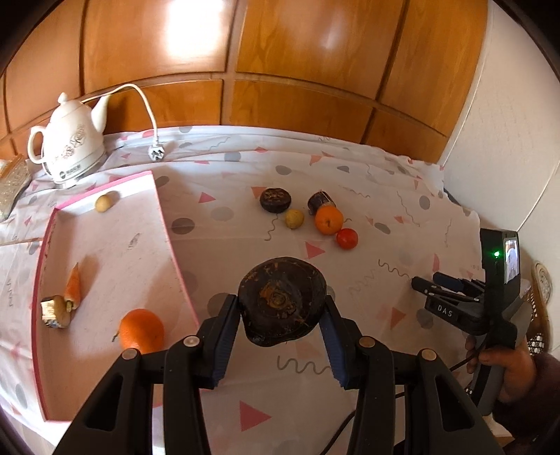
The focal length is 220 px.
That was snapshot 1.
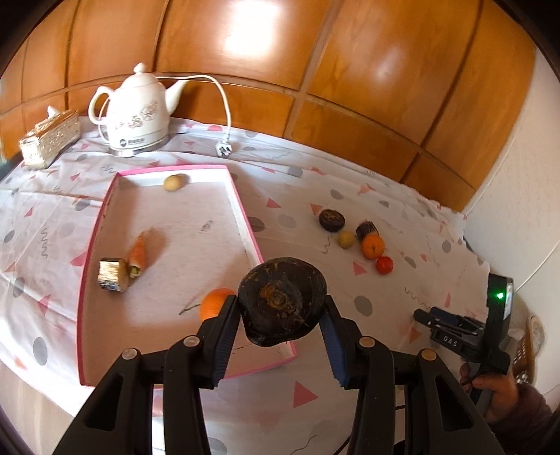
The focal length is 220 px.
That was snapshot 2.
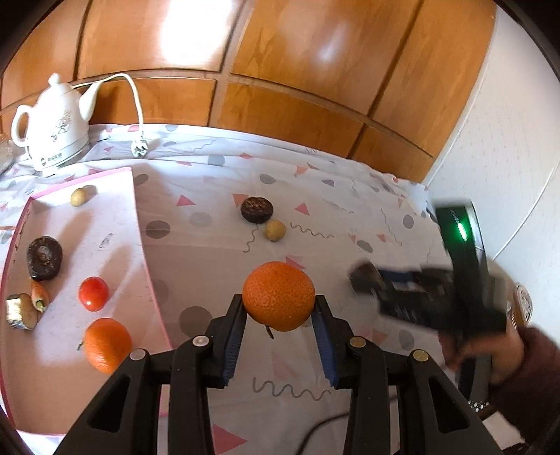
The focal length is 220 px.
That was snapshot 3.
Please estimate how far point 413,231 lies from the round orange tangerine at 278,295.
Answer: 42.4 cm
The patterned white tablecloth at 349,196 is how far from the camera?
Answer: 43.3 cm
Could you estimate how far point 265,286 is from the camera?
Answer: 10.2 cm
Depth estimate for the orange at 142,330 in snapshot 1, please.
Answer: 12.5 cm
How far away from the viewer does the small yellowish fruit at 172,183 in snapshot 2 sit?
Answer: 28.3 cm
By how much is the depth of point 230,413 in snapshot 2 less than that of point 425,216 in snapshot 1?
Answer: 23.8 cm
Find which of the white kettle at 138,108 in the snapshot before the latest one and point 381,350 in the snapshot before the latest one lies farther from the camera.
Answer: the white kettle at 138,108 in the snapshot before the latest one
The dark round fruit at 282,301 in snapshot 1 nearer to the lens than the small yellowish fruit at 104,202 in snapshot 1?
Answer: yes
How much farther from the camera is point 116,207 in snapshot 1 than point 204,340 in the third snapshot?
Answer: 17.3 cm
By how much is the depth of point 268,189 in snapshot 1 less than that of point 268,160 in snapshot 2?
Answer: 14.3 cm
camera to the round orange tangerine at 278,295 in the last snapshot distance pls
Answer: 9.9 cm
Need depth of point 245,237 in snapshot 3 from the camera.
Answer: 26.3 cm
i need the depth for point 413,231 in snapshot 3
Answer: 40.0 cm
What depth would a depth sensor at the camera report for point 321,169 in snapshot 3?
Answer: 48.9 cm
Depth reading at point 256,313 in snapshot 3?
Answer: 10.1 cm
